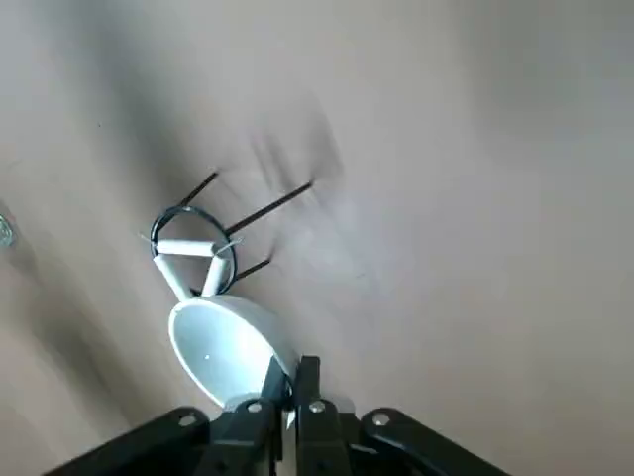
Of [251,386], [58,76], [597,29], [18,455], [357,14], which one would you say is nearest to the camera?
[251,386]

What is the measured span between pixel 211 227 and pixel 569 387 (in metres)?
0.42

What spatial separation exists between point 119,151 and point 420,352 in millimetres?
422

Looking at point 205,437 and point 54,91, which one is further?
point 54,91

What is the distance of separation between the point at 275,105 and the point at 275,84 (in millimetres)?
19

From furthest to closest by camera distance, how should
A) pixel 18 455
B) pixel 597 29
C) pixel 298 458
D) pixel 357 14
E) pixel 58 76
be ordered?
pixel 18 455 → pixel 58 76 → pixel 357 14 → pixel 597 29 → pixel 298 458

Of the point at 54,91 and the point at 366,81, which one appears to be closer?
the point at 366,81

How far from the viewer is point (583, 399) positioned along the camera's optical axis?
384 millimetres

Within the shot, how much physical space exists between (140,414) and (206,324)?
62.3cm

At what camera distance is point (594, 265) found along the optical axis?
0.33 m

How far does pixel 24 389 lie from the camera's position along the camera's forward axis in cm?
76.5

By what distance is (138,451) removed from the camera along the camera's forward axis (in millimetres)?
90

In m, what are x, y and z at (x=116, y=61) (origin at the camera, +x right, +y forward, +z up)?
(-0.218, 0.410, 0.192)

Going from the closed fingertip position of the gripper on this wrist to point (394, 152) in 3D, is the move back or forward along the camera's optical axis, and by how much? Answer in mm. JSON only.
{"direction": "forward", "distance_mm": 196}

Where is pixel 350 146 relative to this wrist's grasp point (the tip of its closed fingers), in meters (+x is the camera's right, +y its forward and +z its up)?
(0.039, 0.207, 0.143)

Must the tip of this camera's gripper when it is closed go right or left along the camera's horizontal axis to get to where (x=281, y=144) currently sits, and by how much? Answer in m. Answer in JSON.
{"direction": "left", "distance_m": 0.028}

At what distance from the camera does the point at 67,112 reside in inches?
18.02

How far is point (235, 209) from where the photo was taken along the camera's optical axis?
1.421ft

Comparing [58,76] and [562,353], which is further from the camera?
[58,76]

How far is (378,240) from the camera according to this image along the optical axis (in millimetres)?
390

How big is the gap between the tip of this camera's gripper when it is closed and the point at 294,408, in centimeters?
3.5

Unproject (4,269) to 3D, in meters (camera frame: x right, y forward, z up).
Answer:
(-0.518, 0.628, -0.049)

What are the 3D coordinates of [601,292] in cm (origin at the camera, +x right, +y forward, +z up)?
(25.3, 34.0, -4.7)

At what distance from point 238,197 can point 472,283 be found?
26.1 centimetres

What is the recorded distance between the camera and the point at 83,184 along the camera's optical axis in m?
0.49

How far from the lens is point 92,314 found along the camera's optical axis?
1.960 ft

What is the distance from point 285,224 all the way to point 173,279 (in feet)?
0.45
